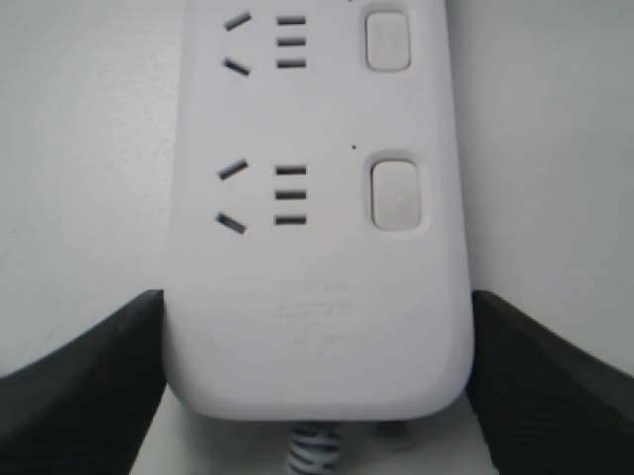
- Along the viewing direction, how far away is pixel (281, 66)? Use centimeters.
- 12.6 cm
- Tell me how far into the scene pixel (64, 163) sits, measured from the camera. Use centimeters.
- 15.3 cm
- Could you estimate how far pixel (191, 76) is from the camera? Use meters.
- 0.124 m
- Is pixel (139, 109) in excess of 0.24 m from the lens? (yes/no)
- no
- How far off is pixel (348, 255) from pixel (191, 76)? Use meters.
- 0.060 m
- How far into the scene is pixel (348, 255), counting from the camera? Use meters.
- 0.110 m
